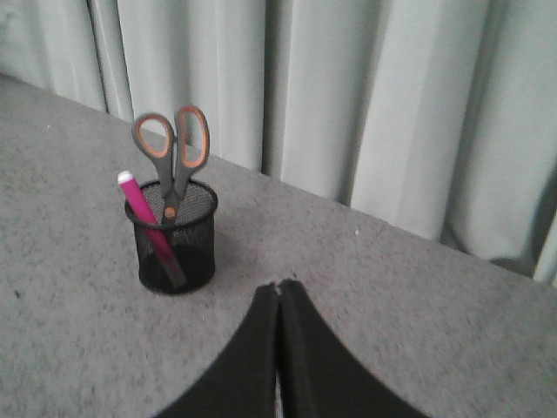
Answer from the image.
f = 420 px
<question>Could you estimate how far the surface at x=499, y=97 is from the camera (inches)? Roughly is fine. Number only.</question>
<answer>19</answer>
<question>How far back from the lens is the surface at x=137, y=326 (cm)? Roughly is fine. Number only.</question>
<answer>41</answer>
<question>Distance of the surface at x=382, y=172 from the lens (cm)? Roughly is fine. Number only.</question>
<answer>56</answer>
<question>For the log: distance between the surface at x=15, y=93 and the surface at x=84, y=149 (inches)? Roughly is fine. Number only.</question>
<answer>11</answer>
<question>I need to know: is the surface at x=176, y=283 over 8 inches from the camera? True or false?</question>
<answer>true</answer>
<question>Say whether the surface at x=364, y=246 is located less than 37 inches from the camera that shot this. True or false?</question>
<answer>true</answer>
